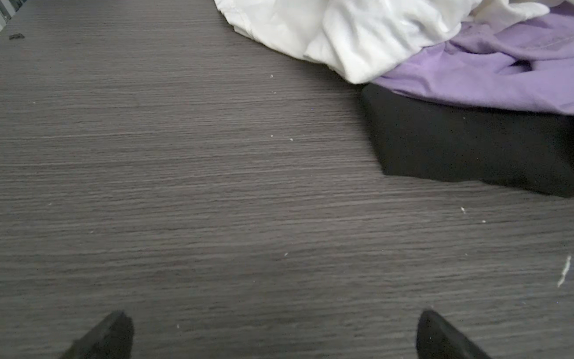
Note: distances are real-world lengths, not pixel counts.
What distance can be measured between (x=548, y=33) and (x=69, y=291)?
0.351 metres

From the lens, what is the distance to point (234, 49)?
291 mm

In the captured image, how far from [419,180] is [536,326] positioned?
3.58 inches

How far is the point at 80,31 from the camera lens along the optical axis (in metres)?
0.299

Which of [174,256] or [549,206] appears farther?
[549,206]

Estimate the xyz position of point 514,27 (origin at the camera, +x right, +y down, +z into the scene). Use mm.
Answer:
(169, -107, 230)

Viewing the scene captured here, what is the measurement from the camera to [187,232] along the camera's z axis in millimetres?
175

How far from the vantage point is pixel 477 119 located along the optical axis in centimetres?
20.6

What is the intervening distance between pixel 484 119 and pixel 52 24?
0.428 meters

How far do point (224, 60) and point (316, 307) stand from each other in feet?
0.725

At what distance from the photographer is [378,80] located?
0.220 m

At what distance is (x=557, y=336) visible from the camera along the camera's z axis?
0.162 meters

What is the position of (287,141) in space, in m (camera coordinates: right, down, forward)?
(0.000, -0.027, 0.222)

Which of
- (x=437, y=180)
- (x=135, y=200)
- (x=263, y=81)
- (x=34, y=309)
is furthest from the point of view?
(x=263, y=81)

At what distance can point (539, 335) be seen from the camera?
0.162 meters

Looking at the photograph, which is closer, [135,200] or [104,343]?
[104,343]

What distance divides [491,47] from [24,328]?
32.6cm

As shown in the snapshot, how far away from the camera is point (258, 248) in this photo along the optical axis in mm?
173

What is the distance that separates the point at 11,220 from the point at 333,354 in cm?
20.1

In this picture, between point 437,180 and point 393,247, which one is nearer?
point 393,247

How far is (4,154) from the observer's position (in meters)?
0.198

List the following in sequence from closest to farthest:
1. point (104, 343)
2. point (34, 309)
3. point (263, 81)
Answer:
point (104, 343) → point (34, 309) → point (263, 81)

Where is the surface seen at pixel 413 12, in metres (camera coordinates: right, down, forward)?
(0.079, -0.099, 0.189)
